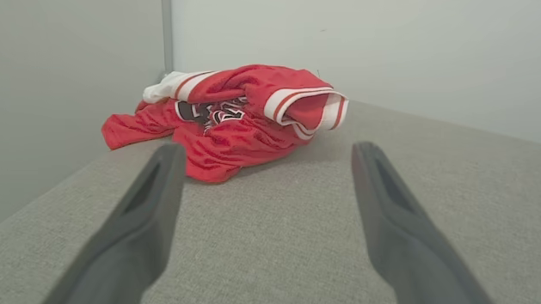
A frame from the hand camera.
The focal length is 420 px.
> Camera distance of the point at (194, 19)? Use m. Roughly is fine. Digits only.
0.87
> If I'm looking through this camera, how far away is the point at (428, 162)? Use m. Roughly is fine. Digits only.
0.42
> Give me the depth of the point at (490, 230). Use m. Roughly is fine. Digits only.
0.33
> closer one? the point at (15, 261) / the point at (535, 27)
point at (15, 261)
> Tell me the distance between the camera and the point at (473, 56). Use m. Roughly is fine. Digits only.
0.67
